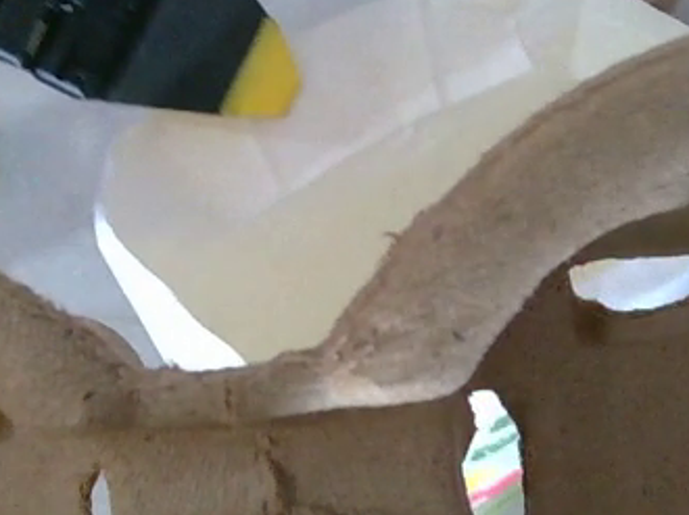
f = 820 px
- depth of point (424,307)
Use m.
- roughly 0.055m
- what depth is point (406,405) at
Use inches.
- roughly 2.4in
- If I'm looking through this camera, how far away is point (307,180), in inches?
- roughly 11.3in
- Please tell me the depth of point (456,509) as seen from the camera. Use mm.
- roughly 63mm
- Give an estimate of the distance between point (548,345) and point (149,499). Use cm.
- roughly 4.7cm
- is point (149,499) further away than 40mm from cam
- yes
